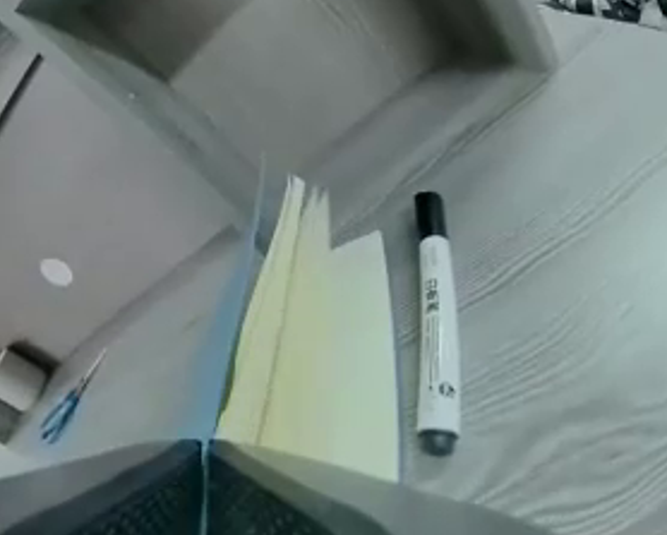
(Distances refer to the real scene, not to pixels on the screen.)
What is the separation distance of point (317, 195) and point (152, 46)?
21.1cm

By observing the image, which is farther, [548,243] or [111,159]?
[111,159]

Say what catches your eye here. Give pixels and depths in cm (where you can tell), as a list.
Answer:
- marker (433,322): 17.6 cm
- pale pages (334,356): 20.0 cm
- thin blue cover (217,351)

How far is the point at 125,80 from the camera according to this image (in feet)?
0.713

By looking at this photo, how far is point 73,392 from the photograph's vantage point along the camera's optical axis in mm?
379

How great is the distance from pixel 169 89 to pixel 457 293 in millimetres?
293

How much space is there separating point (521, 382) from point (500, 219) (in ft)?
0.299

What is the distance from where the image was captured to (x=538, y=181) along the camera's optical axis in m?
0.201

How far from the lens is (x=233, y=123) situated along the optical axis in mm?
340

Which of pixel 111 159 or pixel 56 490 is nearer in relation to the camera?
pixel 56 490

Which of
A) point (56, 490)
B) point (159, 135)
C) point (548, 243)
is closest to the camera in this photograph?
point (56, 490)

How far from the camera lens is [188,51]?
28.8 centimetres

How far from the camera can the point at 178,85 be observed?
0.994ft

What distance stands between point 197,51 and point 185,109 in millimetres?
58

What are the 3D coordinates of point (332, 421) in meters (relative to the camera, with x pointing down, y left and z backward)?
(0.072, -0.002, -0.168)

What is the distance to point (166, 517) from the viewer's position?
80 millimetres

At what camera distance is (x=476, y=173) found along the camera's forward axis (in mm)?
233

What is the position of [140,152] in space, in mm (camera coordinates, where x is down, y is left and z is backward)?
(-126, 199, -336)
